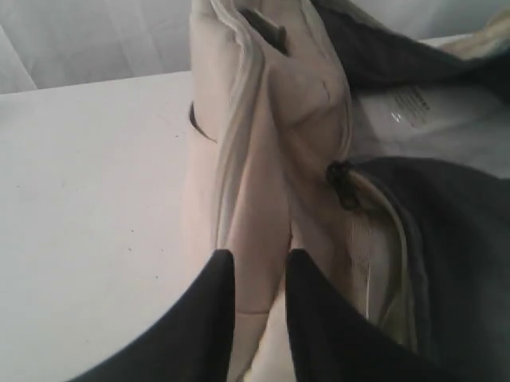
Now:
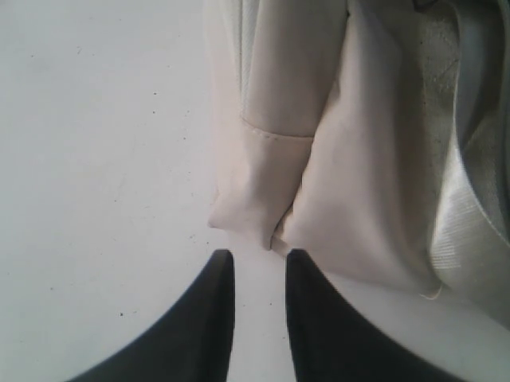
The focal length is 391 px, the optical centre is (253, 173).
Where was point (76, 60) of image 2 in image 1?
[63, 189]
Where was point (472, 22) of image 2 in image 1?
[380, 230]
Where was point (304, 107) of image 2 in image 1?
[262, 291]
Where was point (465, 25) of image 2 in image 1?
[375, 233]
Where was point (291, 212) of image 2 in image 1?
[250, 368]
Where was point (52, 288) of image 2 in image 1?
out of view
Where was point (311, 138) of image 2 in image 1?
[266, 315]
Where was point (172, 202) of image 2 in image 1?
hidden
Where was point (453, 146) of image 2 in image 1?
hidden
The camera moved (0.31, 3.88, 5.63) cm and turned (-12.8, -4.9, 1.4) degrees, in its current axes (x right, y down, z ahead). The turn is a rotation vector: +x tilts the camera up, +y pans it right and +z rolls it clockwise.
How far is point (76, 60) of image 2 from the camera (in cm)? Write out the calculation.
Same point in image 1: (63, 189)
Lens distortion: small
Corrected for the turn = (63, 189) rotated by (12.8, 4.9, -1.4) degrees = (100, 106)
Disparity in y = 106 - 60 = 46 px
Pixels from centre = 106 - 173 = -67 px
Depth = (focal length * move down - pixels from centre * move ahead) / disparity = (391 * 3.88 - (-67) * 5.63) / 46 = (1517.08 - (-377.21)) / 46 = 1894.29 / 46 = 41.2 cm
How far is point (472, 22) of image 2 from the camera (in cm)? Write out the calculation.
Same point in image 1: (380, 230)
Lens distortion: small
Corrected for the turn = (380, 230) rotated by (12.8, 4.9, -1.4) degrees = (418, 139)
Disparity in y = 139 - 22 = 117 px
Pixels from centre = 139 - 173 = -34 px
Depth = (focal length * move down - pixels from centre * move ahead) / disparity = (391 * 3.88 - (-34) * 5.63) / 117 = (1517.08 - (-191.42)) / 117 = 1708.5 / 117 = 14.6 cm
